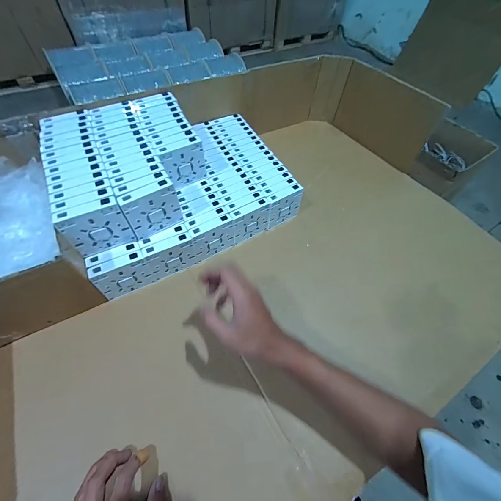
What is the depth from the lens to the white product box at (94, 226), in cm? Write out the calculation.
Edge pixels: (56, 230), (120, 209)
Physical size parallel to the image plane ≈ 10.7 cm
Size in the image = √((120 - 56)² + (230 - 209)²) = 67 px
Focal length ≈ 250 px
Distance = focal length · physical size / size in the image = 250 · 10.7 / 67 = 39.9 cm
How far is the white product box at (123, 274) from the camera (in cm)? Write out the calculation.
Edge pixels: (91, 282), (158, 256)
Physical size parallel to the image plane ≈ 12.7 cm
Size in the image = √((158 - 91)² + (282 - 256)²) = 72 px
Distance = focal length · physical size / size in the image = 250 · 12.7 / 72 = 44.1 cm
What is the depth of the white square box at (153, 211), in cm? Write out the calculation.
Edge pixels: (137, 178), (162, 229)
Physical size parallel to the image plane ≈ 9.6 cm
Size in the image = √((162 - 137)² + (229 - 178)²) = 57 px
Distance = focal length · physical size / size in the image = 250 · 9.6 / 57 = 42.1 cm
